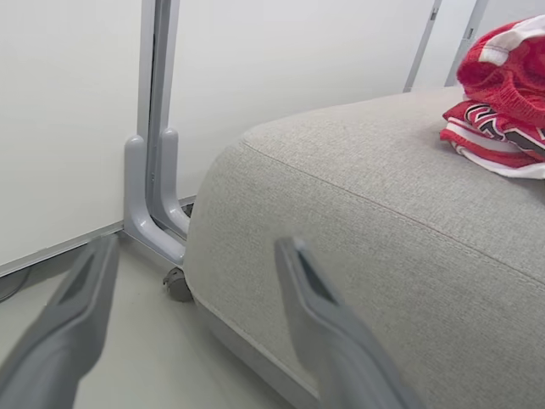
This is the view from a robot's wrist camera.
### Report the depth value at point x=303, y=13. (in centimetres) Number only.
90.5

### Camera distance of point x=516, y=305? (in centimetres) Number only.
32.2

### For my depth test, please say which of point x=441, y=99 and point x=166, y=362 is the farther object.
point x=441, y=99

### Which one's further back, point x=157, y=1 or point x=339, y=267?
point x=157, y=1

### So how far away from us is point x=403, y=102 in this picture? (in centimetres) Number only.
66.0

### Between point x=441, y=99 and point x=339, y=267, how far is it? (in centimetres) Number only.
44.0

